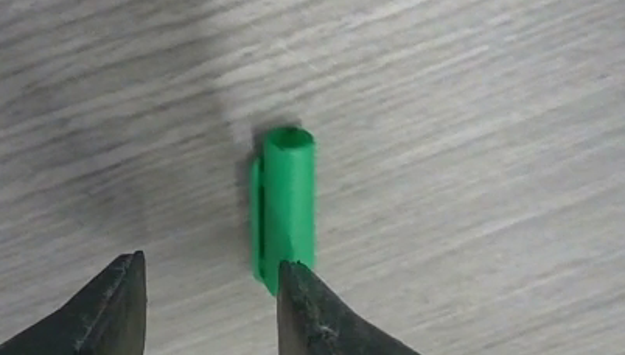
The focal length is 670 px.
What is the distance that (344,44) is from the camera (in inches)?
5.50

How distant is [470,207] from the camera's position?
170 millimetres

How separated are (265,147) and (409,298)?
6.4 cm

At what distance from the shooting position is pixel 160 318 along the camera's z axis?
0.165 meters

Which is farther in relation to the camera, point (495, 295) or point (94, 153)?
point (495, 295)

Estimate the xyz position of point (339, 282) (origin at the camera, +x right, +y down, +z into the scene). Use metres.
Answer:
(0.006, 0.027, 0.173)

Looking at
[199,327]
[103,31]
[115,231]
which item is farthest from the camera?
[199,327]

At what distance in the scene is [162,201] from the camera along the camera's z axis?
14.8 centimetres

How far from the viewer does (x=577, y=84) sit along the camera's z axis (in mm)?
159

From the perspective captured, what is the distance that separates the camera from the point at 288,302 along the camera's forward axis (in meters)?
0.121

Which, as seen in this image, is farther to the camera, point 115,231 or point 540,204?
point 540,204

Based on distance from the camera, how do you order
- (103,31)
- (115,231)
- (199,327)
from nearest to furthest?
1. (103,31)
2. (115,231)
3. (199,327)

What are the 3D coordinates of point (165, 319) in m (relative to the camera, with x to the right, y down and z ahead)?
(-0.037, 0.036, 0.166)

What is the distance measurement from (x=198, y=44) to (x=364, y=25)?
1.33 inches

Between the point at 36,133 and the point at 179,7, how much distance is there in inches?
1.55

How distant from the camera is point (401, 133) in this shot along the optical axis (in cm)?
15.4

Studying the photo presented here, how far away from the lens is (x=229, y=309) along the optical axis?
16.9cm

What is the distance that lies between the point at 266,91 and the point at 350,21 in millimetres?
22

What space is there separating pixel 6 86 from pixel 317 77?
0.206ft

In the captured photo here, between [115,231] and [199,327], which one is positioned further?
[199,327]

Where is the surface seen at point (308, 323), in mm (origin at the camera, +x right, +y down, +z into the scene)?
(-1, 22, 101)

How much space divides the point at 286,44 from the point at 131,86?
32mm

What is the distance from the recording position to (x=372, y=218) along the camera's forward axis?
0.540 feet
